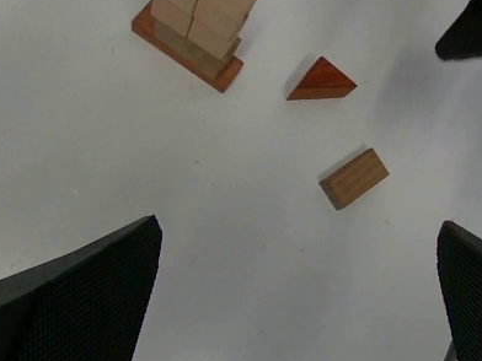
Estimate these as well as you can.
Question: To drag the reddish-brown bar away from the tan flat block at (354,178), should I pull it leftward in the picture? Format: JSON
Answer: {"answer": "yes"}

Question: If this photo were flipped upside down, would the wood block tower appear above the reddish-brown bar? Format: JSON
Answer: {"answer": "no"}

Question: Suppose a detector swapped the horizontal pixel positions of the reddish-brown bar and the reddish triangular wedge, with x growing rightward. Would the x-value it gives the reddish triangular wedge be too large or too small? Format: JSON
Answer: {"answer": "too small"}

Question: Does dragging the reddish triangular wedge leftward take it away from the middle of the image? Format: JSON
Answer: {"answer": "no"}

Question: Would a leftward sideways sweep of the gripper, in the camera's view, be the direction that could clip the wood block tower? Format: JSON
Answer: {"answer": "yes"}

